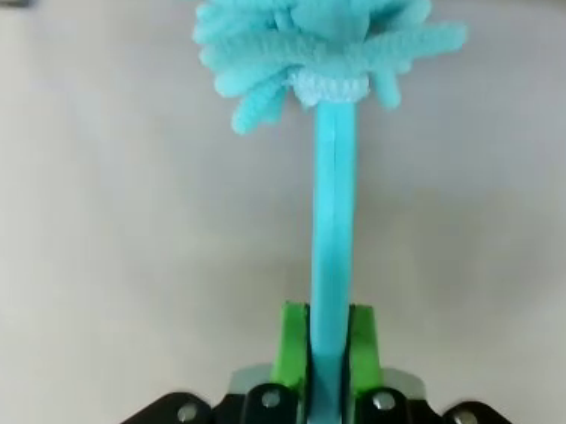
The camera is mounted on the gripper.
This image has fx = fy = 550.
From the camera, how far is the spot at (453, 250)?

Approximately 0.19 meters

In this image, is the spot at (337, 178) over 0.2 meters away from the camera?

No

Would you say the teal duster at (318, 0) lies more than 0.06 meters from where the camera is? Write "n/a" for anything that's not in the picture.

Yes

